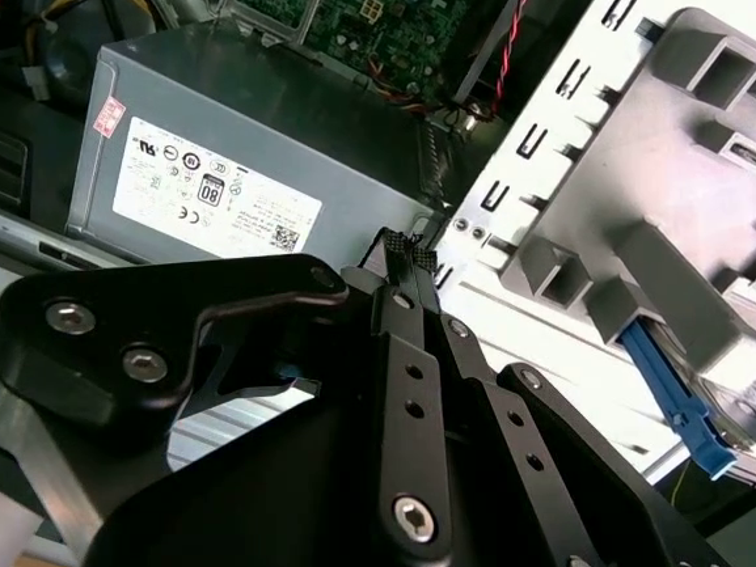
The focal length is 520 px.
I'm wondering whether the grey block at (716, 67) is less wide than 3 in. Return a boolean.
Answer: true
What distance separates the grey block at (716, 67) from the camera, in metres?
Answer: Its depth is about 0.289 m.
